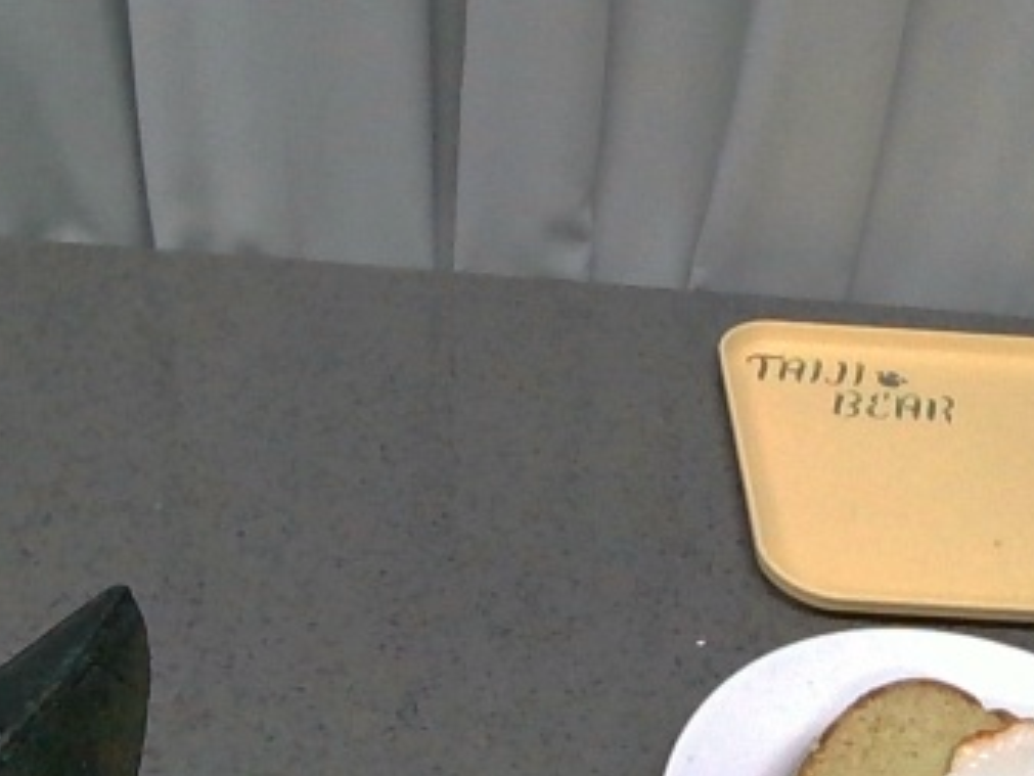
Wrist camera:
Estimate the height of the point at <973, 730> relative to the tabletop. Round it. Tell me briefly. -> Its height is 0.06 meters.
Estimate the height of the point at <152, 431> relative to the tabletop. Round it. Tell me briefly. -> It's 0.00 meters up.
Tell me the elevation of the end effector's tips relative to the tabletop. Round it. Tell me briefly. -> The drop is 0.27 meters.
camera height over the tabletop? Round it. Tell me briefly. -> The camera is at 0.34 meters.
